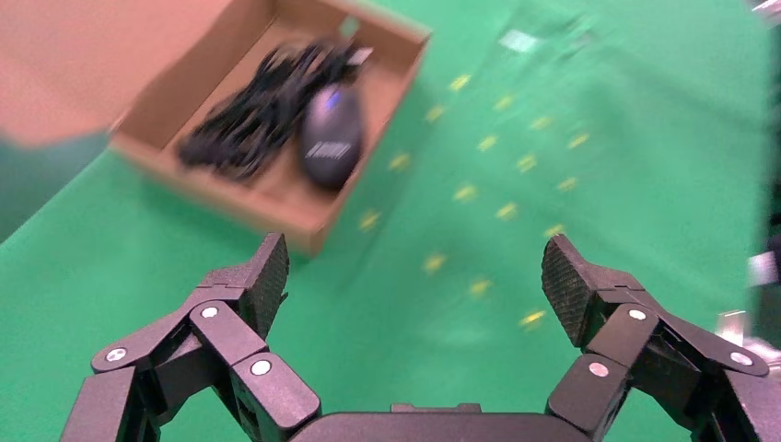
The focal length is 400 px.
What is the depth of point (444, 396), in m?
0.288
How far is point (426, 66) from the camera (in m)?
0.431
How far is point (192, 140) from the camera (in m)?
0.337
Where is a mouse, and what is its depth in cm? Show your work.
Position in the image: (330, 136)
Opposite edges: (328, 186), (336, 84)
Span in pixels = √((336 − 328)² + (186 − 84)²) = 102 px
Real span ≈ 8.9 cm
Distance from the camera = focal length × real span ÷ span in pixels = 400 × 8.9 ÷ 102 = 34.9 cm
